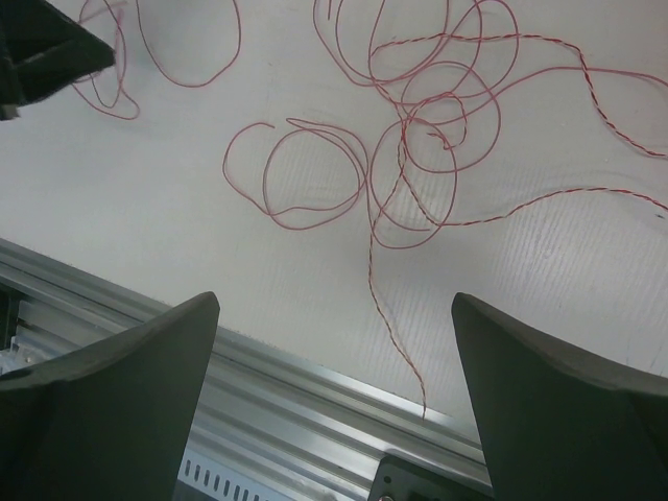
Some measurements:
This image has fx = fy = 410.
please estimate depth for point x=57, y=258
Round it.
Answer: 16 in
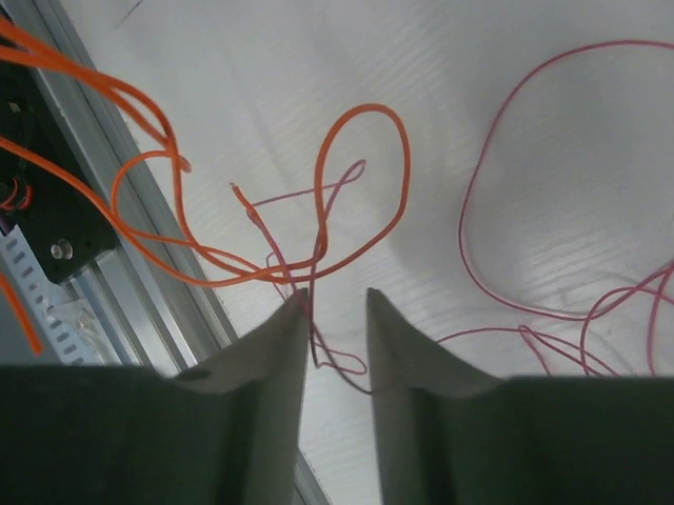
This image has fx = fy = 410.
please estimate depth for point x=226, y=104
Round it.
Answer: 8 in
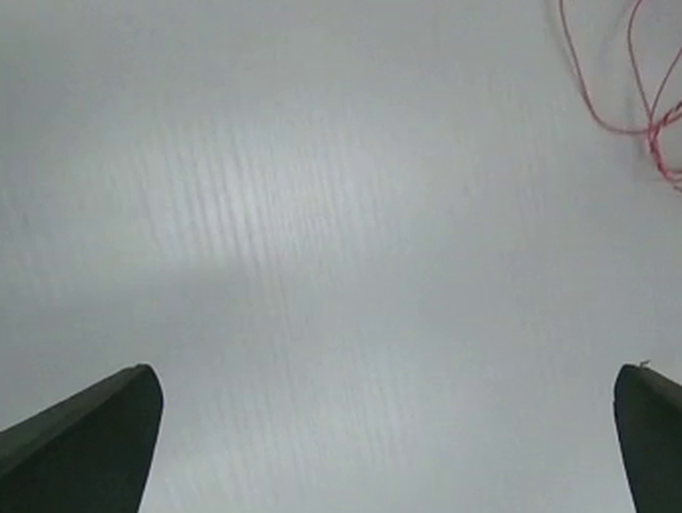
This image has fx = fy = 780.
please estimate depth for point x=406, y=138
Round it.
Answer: 12 in
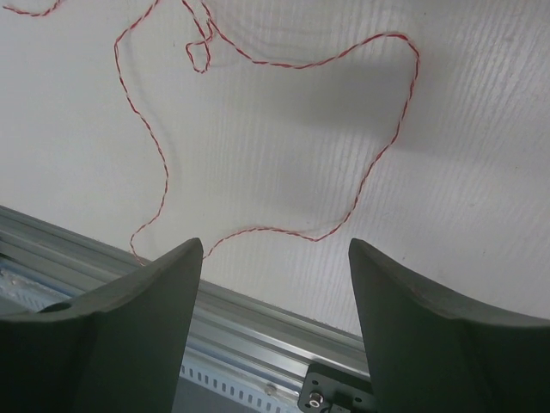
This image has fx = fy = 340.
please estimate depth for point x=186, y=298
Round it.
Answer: 5 in
